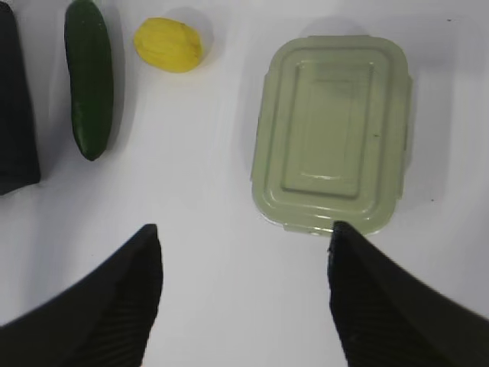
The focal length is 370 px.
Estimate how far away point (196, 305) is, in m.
0.350
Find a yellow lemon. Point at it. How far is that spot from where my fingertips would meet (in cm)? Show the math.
Where the fingertips would meet: pixel (242, 248), depth ≈ 12.1 cm
Yellow lemon: pixel (166, 43), depth ≈ 35.2 cm
Ahead = object depth - fingertip depth = 35.2 - 12.1 = 23.1 cm
Right of the fingertips ≈ -7.3 cm
Down from the fingertips ≈ -14.3 cm
Straight-line distance = √(ahead² + right² + down²) = √(23.1² + (-7.3)² + (-14.3)²) = 28.1 cm
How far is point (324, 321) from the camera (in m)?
0.314
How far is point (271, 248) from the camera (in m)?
0.338
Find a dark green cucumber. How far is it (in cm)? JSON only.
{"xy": [89, 53], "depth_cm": 38.3}
